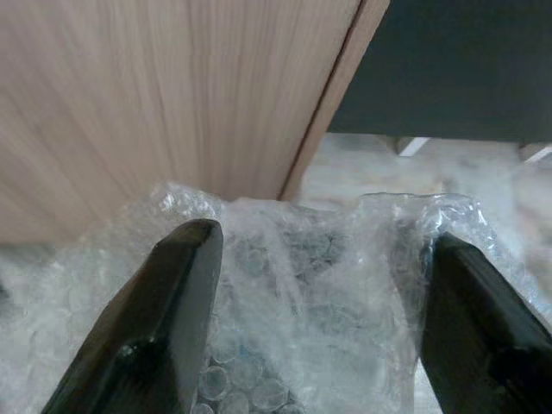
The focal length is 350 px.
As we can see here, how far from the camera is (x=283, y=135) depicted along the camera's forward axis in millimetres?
344

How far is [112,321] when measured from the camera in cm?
6.0

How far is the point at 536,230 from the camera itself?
929 mm

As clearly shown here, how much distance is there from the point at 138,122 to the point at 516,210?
3.299 feet

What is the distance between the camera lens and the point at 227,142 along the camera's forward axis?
0.344 m

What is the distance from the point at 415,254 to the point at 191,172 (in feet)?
1.076

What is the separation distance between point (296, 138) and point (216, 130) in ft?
0.262

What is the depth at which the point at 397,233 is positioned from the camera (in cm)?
10.3

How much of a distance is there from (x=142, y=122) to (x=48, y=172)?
0.136 m

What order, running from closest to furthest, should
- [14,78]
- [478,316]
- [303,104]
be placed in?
[478,316]
[14,78]
[303,104]

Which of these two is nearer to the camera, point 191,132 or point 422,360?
point 422,360

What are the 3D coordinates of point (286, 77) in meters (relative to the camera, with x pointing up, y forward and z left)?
(0.099, 0.273, -0.006)

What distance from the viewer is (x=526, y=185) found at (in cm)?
98.5

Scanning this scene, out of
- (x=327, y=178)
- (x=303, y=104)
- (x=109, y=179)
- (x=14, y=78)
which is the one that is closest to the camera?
(x=14, y=78)

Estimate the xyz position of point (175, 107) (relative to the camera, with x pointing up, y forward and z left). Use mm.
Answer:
(80, 288, 86)

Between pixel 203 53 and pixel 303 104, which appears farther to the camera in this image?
pixel 303 104

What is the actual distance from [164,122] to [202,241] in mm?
252

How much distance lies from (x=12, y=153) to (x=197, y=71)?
20.6 centimetres

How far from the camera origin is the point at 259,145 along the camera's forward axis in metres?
0.355

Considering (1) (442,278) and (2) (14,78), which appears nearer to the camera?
(1) (442,278)

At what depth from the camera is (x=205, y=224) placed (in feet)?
0.301

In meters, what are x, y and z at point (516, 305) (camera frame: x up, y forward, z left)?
(-0.019, 0.065, -0.045)

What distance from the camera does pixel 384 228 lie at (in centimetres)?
12.7
